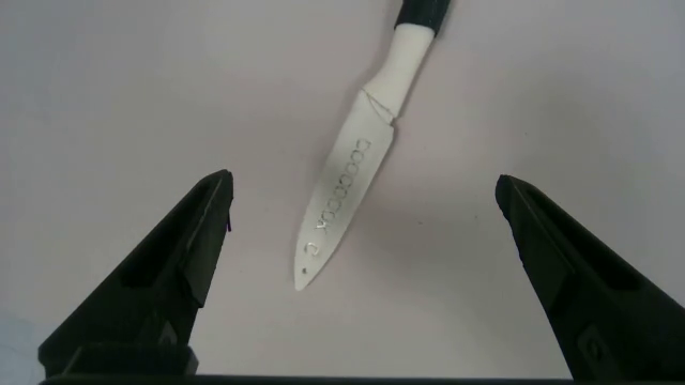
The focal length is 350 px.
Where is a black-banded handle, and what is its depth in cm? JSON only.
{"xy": [405, 62], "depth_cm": 18.9}
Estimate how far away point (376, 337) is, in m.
0.194
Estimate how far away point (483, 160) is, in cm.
19.1
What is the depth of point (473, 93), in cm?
19.2
